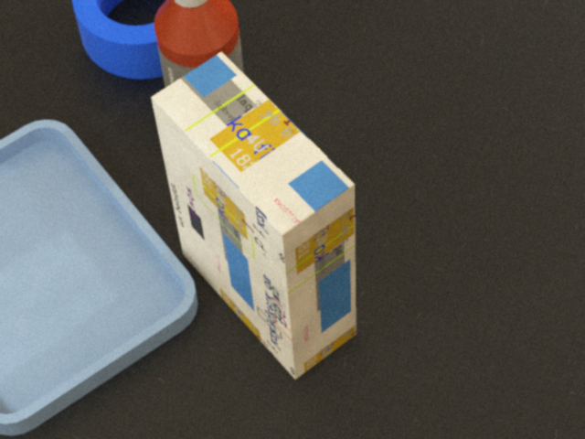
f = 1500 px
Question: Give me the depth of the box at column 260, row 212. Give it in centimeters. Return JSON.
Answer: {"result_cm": 97.1}

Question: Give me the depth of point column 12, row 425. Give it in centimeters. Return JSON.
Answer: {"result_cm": 111.4}

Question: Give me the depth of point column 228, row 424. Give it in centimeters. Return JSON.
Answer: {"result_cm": 112.6}

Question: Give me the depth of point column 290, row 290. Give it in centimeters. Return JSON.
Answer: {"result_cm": 102.6}

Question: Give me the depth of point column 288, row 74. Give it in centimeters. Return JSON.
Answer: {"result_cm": 129.6}

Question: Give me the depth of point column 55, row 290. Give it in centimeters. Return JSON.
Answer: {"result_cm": 118.9}

